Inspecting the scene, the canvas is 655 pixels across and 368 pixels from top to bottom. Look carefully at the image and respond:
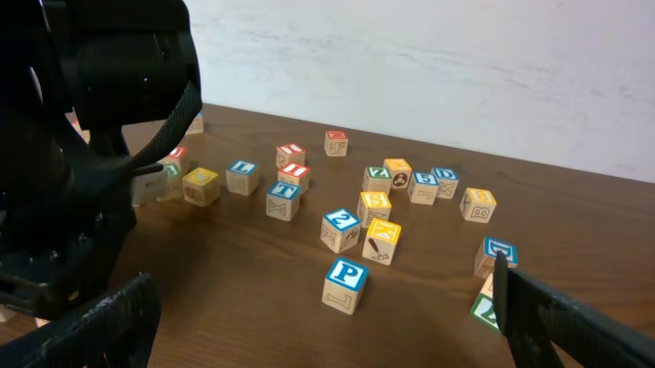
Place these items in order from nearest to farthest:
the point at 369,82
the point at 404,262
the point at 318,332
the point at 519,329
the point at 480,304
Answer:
the point at 519,329
the point at 318,332
the point at 480,304
the point at 404,262
the point at 369,82

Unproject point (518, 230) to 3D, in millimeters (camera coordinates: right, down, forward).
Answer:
(238, 59, 404)

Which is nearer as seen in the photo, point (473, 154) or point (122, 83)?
point (122, 83)

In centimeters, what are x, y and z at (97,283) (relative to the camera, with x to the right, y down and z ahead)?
(-13.8, 6.2, 20.1)

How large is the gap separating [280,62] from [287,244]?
1.208 feet

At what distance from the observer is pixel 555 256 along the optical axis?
37.0 cm

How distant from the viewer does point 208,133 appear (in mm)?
544

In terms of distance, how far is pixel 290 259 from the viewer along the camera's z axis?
1.076ft

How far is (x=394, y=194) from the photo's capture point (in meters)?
0.443

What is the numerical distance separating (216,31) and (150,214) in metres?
0.370

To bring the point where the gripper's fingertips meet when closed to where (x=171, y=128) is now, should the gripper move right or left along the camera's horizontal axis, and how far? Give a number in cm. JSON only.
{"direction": "left", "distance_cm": 8.3}

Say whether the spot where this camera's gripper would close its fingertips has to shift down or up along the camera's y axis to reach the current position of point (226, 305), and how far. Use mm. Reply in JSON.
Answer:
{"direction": "down", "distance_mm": 68}

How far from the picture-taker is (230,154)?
1.614 feet

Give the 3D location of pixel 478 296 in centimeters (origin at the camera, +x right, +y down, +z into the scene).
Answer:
(13.8, 10.2, 29.5)

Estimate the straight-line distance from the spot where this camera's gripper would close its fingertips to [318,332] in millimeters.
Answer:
190

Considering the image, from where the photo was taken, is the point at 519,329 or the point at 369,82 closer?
the point at 519,329

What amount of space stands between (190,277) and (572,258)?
0.405 metres

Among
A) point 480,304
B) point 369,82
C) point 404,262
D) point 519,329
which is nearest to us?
point 519,329

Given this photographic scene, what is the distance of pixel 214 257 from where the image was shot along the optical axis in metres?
0.321

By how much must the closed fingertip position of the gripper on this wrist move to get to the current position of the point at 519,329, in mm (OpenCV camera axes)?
(51, 4, -9)

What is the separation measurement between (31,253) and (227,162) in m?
0.311

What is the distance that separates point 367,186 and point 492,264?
0.168 meters

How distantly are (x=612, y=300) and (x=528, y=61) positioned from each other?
358 mm

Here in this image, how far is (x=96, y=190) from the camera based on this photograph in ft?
0.655

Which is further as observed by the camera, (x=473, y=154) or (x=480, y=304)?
(x=473, y=154)

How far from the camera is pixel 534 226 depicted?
0.414 metres

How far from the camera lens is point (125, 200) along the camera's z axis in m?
0.218
